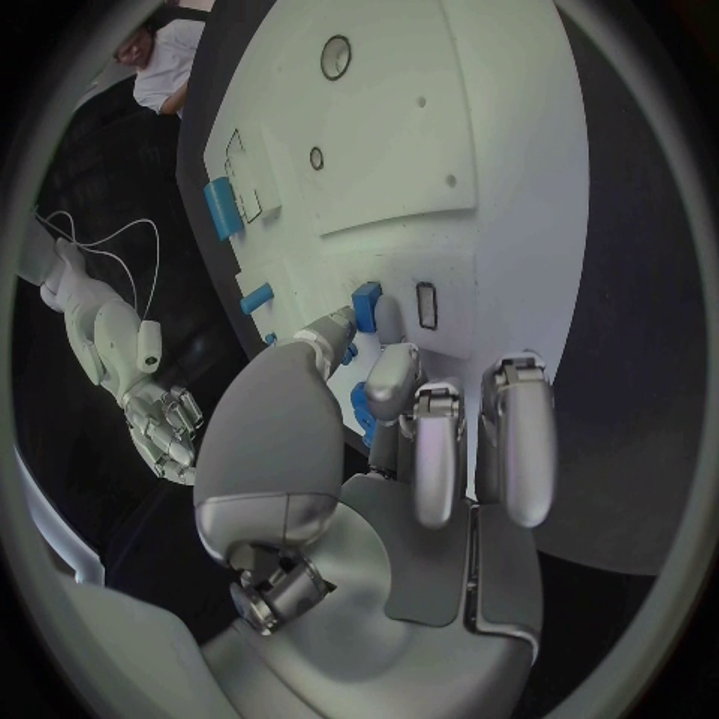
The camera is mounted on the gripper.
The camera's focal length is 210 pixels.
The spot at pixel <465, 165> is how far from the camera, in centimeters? Around 6.7 centimeters.
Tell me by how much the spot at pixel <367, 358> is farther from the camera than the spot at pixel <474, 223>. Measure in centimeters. Around 11.1 centimeters.
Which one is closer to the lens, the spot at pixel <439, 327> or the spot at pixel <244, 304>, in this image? The spot at pixel <439, 327>.
